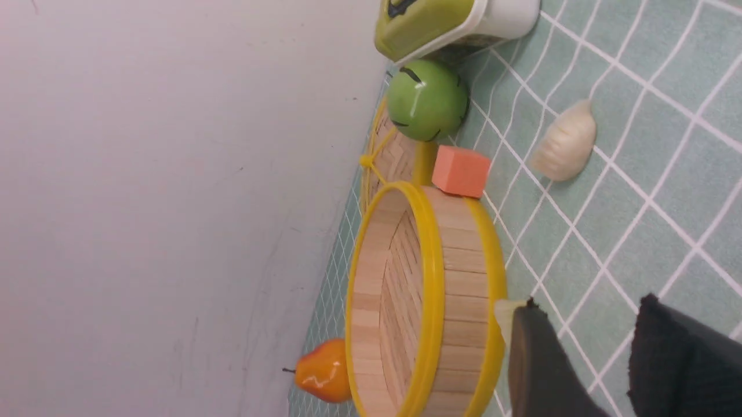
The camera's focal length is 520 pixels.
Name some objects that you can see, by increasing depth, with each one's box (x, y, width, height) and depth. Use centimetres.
white dumpling: [529, 100, 67, 81]; 32.8 cm
bamboo steamer basket: [345, 181, 162, 236]; 38.1 cm
orange block: [432, 145, 58, 54]; 44.3 cm
green round fruit: [387, 60, 82, 81]; 46.7 cm
orange pear: [283, 338, 68, 65]; 67.4 cm

